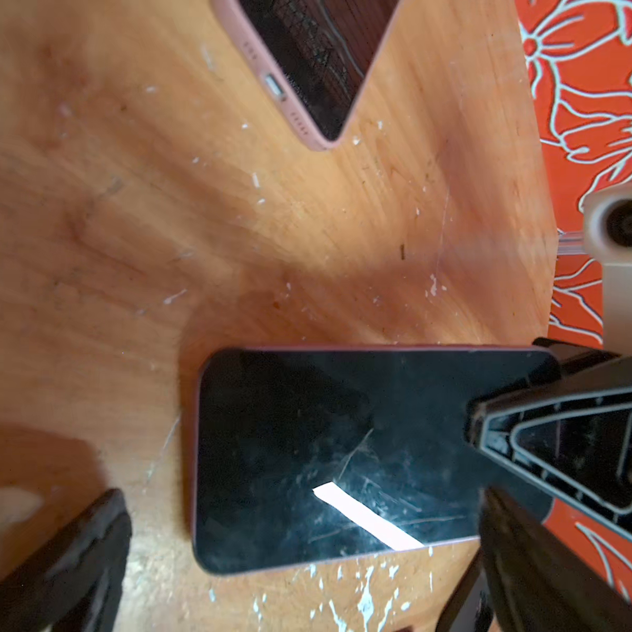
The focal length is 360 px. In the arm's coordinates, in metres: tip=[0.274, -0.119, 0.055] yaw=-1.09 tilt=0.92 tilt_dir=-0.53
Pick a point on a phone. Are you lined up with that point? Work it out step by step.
Phone: at (306, 417)
Going straight down, the gripper lands at: (225, 471)
Offset right in the image ≈ 0.024 m
Offset up in the image ≈ 0.013 m
Image right, in the arm's axes = (cos(yaw), sin(yaw)) = (cos(-1.09), sin(-1.09)) = (0.462, -0.887)
Image up, in the arm's axes = (-sin(yaw), cos(yaw)) = (0.887, 0.462)
Move = offset right × image right + offset up × image up = 0.024 × (0.462, -0.887) + 0.013 × (0.887, 0.462) = (0.023, -0.015) m
New position = tip + move = (0.274, -0.119) + (0.023, -0.015) = (0.297, -0.134) m
Distance to move = √(0.023² + (-0.015)²) = 0.027 m
Lined up (within 0.02 m)? 0.027 ≥ 0.02, so no
